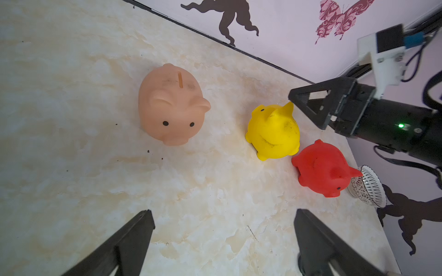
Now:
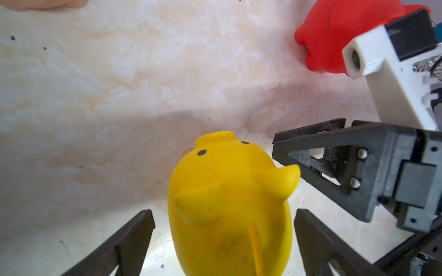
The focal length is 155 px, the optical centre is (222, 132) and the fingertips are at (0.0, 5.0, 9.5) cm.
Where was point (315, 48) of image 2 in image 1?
[305, 174]
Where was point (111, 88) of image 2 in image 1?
[191, 187]
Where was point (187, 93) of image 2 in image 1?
[231, 194]
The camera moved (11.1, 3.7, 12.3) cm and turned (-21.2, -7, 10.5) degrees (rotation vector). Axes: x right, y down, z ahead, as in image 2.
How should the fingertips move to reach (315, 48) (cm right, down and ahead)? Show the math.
Match in image 1: (305, 174)
Lens distortion: small, but non-square pixels can throw off triangulation
Estimated depth ~ 23.2 cm
Right of the camera ~ 14.0 cm
Down from the camera ~ -11.8 cm
From the fingertips = (right, down, depth) - fingertips = (14.0, -11.8, 23.2) - (0.0, 5.0, 9.5) = (14.0, -16.8, 13.7) cm
Between the fingers? no
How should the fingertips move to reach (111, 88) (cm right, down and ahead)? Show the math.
Match in image 1: (191, 187)
Lens distortion: small
Corrected for the turn = (191, 187) rotated by (21.2, 7, -10.5) degrees = (216, 130)
Shift in x = 216 - 111 = 105 px
Pixels from centre = 216 - 222 = -6 px
Depth = (focal length * move right - pixels from centre * move ahead) / shift = (155 * 11.1 - (-6) * 12.3) / 105 = (1720.5 - (-73.8)) / 105 = 1794.3 / 105 = 17.1 cm
Right of the camera ~ -12.3 cm
Down from the camera ~ -4.5 cm
From the fingertips = (right, down, depth) - fingertips = (-12.3, -4.5, 17.1) - (0.0, 5.0, 9.5) = (-12.3, -9.5, 7.6) cm
Between the fingers? no
